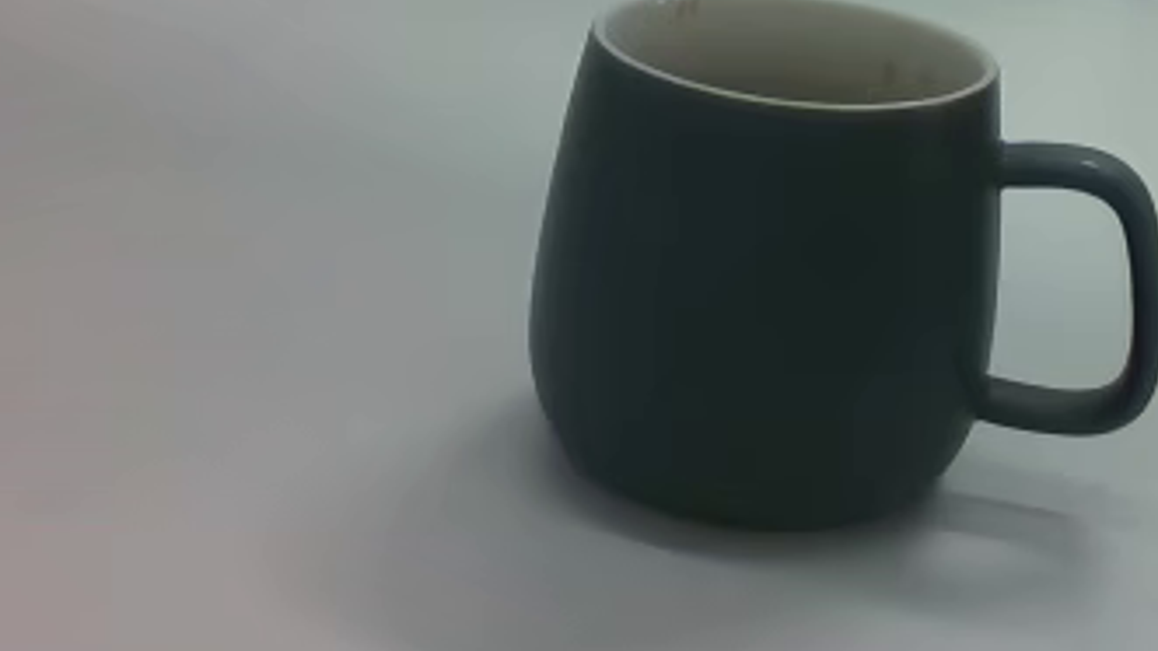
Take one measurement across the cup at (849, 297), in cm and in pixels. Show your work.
True size ≈ 10.8 cm
Edges: (829, 529), (876, 10)
Apparent size = √((876 - 829)² + (529 - 10)²) = 521 px
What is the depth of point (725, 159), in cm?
38.9
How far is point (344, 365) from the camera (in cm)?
46.3
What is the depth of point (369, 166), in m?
0.58
